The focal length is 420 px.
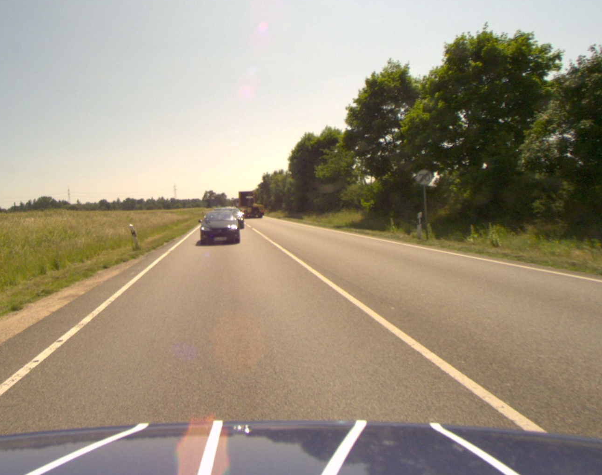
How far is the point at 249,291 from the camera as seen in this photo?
328 inches

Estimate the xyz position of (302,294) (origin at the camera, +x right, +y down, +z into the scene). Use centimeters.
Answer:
(-5, 104, 793)

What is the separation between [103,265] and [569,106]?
16.8 metres

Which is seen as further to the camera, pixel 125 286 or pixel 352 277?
pixel 352 277

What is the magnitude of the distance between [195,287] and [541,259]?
888cm

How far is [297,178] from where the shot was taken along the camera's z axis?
57841 millimetres

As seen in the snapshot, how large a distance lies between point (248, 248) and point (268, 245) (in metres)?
1.28

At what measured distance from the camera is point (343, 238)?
1947 cm

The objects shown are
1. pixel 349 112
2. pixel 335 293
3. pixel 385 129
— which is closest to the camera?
pixel 335 293

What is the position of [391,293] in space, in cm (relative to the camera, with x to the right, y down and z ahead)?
(153, 98, 821)

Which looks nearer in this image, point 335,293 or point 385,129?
point 335,293

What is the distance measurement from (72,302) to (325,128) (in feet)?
153

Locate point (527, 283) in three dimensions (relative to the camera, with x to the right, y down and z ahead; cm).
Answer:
(419, 85, 929)

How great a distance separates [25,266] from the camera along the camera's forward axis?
1018cm

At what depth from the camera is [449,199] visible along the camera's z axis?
26279 millimetres

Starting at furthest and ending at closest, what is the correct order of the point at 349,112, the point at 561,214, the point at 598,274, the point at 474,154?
the point at 349,112 > the point at 474,154 > the point at 561,214 > the point at 598,274

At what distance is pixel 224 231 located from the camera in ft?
57.3

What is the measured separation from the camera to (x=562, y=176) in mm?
16783

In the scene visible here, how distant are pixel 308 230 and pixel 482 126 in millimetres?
10054

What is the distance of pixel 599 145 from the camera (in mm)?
15041

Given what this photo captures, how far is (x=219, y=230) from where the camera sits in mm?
16794

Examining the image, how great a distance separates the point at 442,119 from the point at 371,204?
11.0 meters

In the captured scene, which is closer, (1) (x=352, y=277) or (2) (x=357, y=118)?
(1) (x=352, y=277)
